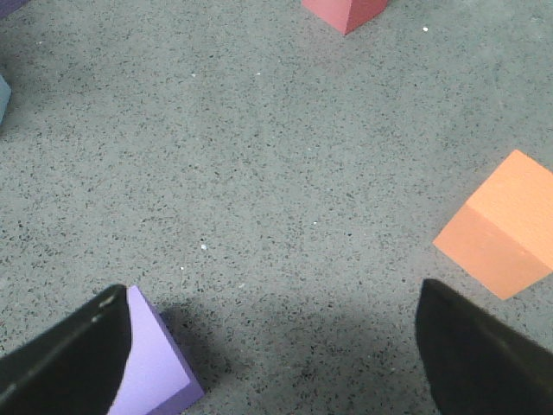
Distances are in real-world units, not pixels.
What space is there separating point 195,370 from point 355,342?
0.338 ft

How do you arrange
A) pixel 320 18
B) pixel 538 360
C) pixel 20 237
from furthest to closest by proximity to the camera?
pixel 320 18, pixel 20 237, pixel 538 360

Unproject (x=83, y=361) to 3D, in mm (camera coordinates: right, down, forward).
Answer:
(-39, 34, 89)

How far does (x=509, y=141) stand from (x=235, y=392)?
295mm

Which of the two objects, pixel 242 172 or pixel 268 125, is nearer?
pixel 242 172

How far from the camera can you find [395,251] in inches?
12.19

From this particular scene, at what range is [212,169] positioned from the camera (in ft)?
1.110

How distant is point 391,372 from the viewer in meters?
0.270

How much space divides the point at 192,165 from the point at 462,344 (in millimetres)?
274

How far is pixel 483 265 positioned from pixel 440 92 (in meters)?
0.173

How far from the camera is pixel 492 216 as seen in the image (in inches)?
10.11

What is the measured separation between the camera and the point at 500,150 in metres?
0.357

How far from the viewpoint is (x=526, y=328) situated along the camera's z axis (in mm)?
286

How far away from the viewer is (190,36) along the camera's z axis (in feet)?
1.350

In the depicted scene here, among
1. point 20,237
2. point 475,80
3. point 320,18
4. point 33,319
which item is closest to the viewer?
point 33,319

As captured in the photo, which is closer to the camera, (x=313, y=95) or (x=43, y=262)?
(x=43, y=262)

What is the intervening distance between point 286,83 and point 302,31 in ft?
0.234

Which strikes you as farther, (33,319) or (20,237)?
(20,237)

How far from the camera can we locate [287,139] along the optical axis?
0.355 metres

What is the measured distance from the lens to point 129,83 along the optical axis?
379 millimetres

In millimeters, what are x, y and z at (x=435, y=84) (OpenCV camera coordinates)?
(147, -103, 392)

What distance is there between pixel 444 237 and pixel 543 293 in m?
0.078

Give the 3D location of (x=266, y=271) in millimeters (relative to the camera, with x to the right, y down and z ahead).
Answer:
(-5, 52, 299)
